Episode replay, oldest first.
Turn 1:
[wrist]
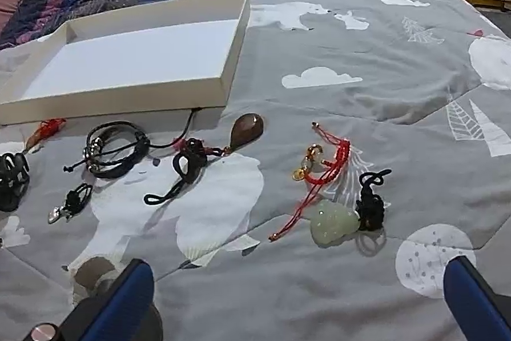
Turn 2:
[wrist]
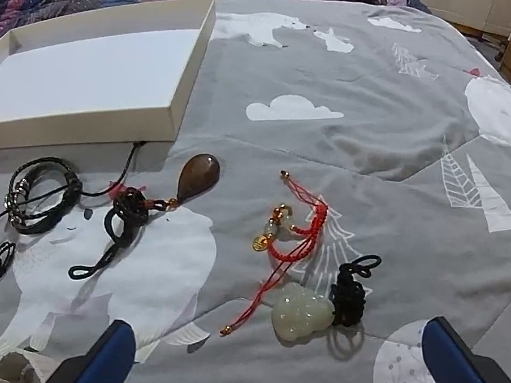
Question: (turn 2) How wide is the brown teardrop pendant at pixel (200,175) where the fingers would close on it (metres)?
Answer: About 0.032 m.

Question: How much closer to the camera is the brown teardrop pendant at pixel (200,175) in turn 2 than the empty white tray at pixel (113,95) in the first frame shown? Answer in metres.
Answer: 0.083 m.

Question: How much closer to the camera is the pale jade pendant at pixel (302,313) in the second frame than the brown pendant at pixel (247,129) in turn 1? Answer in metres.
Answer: 0.115 m.

